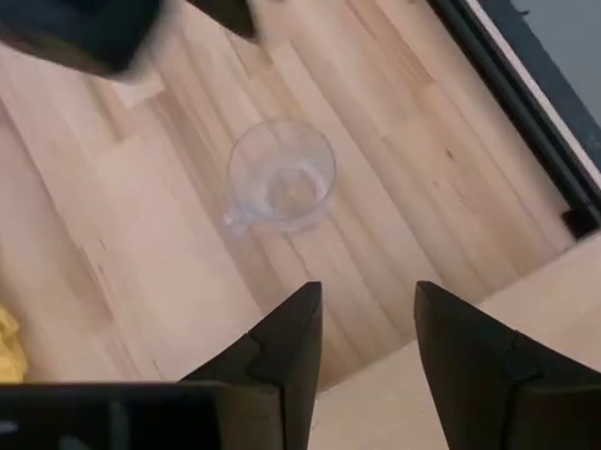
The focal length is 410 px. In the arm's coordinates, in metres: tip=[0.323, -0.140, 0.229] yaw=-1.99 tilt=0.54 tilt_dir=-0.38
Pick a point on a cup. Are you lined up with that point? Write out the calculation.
Cup: pixel (282, 178)
Going straight down, the gripper lands at: (356, 299)
Error right in the picture ≈ -0.064 m
Error up in the picture ≈ 0.105 m
Picture right, in the arm's axes = (cos(yaw), sin(yaw)) = (cos(-1.99), sin(-1.99)) = (-0.407, -0.913)
Picture up, in the arm's axes = (-sin(yaw), cos(yaw)) = (0.913, -0.407)
Move = error right × picture right + error up × picture up = -0.064 × (-0.407, -0.913) + 0.105 × (0.913, -0.407) = (0.122, 0.016) m
Goal = tip + move = (0.323, -0.140) + (0.122, 0.016) = (0.445, -0.124) m
Length of the move = √(0.122² + 0.016²) = 0.123 m
Lined up (within 0.02 m)? 0.123 ≥ 0.02, so no
